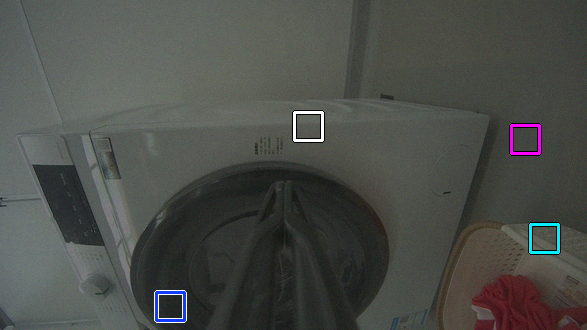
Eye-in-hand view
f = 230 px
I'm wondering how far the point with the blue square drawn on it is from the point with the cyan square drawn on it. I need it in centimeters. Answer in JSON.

{"answer_cm": 61.1}

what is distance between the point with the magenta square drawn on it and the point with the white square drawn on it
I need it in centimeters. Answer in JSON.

{"answer_cm": 38.9}

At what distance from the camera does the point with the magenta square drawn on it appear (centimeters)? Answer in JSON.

{"answer_cm": 38.4}

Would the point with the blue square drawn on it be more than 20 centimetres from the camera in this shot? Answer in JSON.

{"answer": true}

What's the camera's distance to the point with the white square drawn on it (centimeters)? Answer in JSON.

{"answer_cm": 38.0}

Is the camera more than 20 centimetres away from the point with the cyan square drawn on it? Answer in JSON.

{"answer": true}

